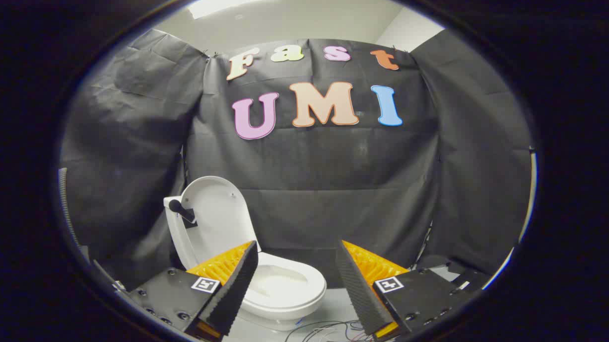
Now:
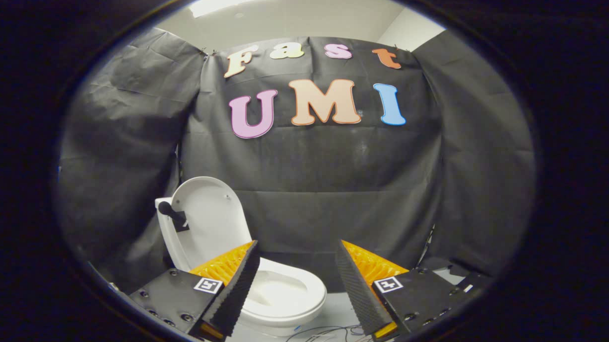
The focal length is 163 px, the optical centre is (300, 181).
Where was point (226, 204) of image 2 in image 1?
[231, 201]
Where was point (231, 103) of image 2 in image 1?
[234, 105]
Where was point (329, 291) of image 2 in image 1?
[329, 286]
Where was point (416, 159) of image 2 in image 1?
[412, 158]
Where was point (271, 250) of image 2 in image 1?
[274, 246]
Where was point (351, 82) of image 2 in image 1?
[349, 85]
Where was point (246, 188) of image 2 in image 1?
[250, 187]
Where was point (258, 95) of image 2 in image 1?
[260, 98]
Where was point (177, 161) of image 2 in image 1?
[183, 162]
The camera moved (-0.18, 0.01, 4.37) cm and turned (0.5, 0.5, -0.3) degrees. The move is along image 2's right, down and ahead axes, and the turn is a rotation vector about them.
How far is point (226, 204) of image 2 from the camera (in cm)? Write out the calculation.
In image 1: (231, 201)
Lens distortion: too large to triangulate
Depth ≈ 62.6 cm
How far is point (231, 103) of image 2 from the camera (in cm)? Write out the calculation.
In image 1: (234, 105)
Lens distortion: too large to triangulate
Depth ≈ 79.4 cm
